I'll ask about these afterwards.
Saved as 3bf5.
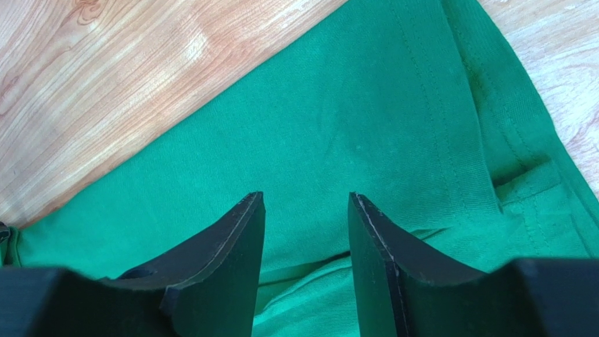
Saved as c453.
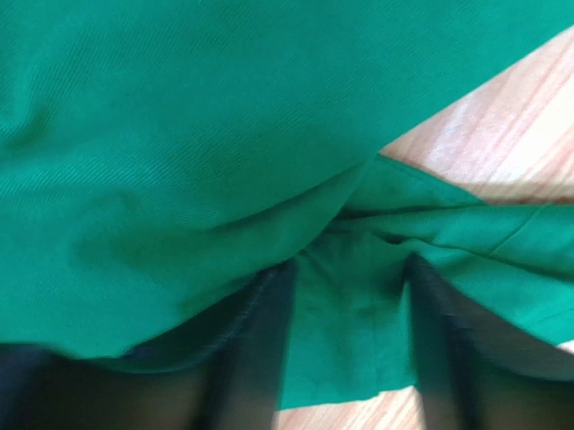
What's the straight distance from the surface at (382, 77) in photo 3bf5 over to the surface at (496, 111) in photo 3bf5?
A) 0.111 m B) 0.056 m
B
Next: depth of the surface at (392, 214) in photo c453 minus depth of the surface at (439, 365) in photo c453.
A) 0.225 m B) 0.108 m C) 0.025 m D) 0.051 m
D
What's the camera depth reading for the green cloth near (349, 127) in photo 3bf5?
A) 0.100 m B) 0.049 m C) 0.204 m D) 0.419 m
C
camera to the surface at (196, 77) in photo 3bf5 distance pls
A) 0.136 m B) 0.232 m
B
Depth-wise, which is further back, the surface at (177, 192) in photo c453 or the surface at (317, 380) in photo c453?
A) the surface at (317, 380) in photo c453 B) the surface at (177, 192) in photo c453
A
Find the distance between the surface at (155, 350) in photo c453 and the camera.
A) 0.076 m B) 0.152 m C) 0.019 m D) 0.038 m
A
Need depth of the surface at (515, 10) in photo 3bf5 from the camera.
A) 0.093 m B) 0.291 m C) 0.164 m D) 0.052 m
C
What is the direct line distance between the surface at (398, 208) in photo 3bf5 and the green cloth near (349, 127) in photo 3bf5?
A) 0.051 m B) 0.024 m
A
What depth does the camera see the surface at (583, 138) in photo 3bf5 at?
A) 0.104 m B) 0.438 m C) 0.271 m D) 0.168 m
D
